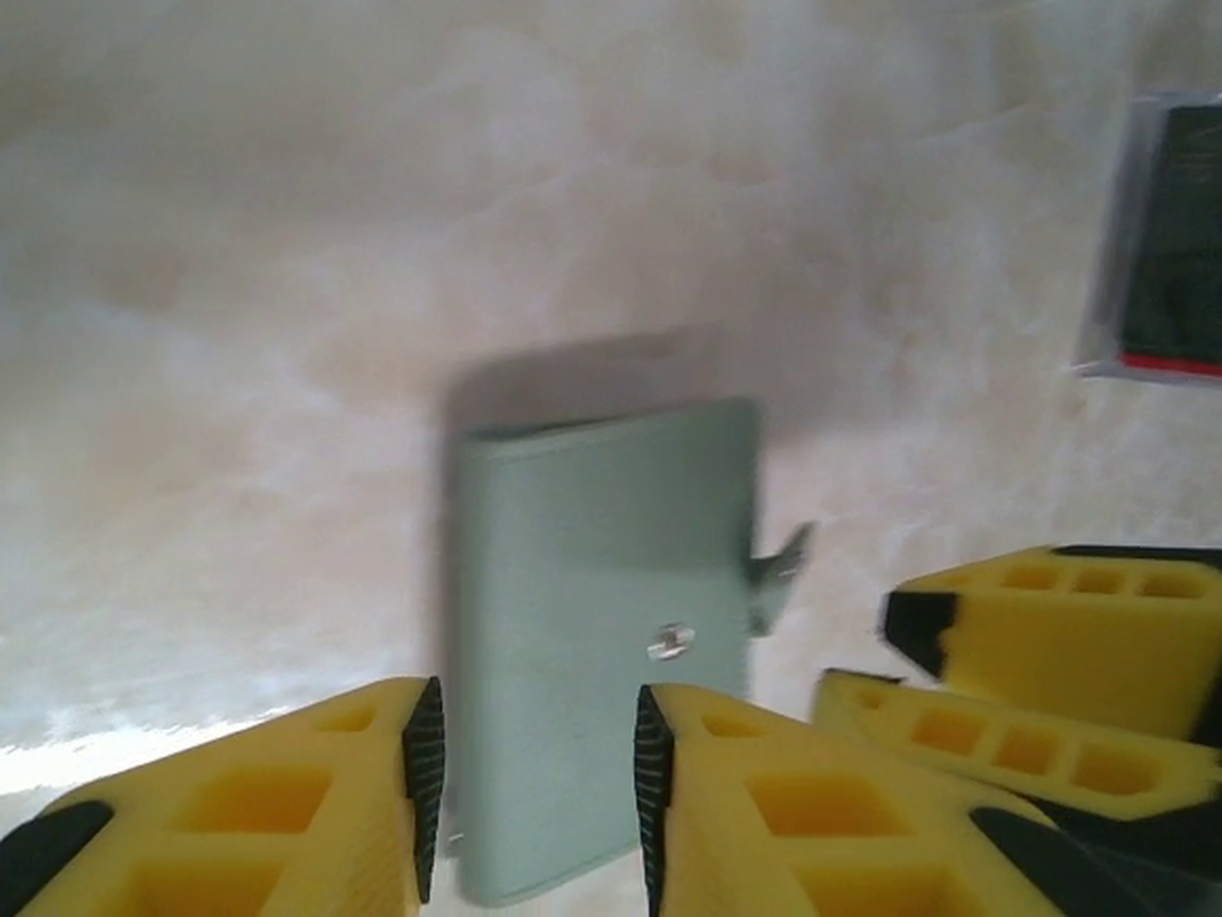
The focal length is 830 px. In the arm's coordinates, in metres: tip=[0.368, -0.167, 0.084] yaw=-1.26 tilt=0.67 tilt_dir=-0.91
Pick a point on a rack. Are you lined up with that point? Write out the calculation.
Rack: at (1164, 243)
Going straight down, the gripper lands at: (300, 528)
Error right in the picture ≈ 0.322 m
Error up in the picture ≈ 0.048 m
Picture right, in the arm's axes = (cos(yaw), sin(yaw)) = (cos(-1.26), sin(-1.26)) = (0.306, -0.952)
Picture up, in the arm's axes = (-sin(yaw), cos(yaw)) = (0.952, 0.306)
Move = error right · picture right + error up · picture up = 0.322 · (0.306, -0.952) + 0.048 · (0.952, 0.306) = (0.144, -0.292) m
Target = tip + move = (0.368, -0.167) + (0.144, -0.292) = (0.512, -0.459) m
Distance to move = √(0.144² + (-0.292)²) = 0.326 m
Lined up (within 0.02 m)? 0.326 ≥ 0.02, so no
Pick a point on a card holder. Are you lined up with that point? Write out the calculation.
Card holder: at (601, 644)
Going straight down, the gripper lands at: (300, 528)
Error right in the picture ≈ 0.059 m
Error up in the picture ≈ -0.035 m
Picture right, in the arm's axes = (cos(yaw), sin(yaw)) = (cos(-1.26), sin(-1.26)) = (0.306, -0.952)
Picture up, in the arm's axes = (-sin(yaw), cos(yaw)) = (0.952, 0.306)
Move = error right · picture right + error up · picture up = 0.059 · (0.306, -0.952) + (-0.035) · (0.952, 0.306) = (-0.015, -0.067) m
Target = tip + move = (0.368, -0.167) + (-0.015, -0.067) = (0.353, -0.234) m
Distance to move = √((-0.015)² + (-0.067)²) = 0.069 m
Lined up (within 0.02 m)? 0.069 ≥ 0.02, so no
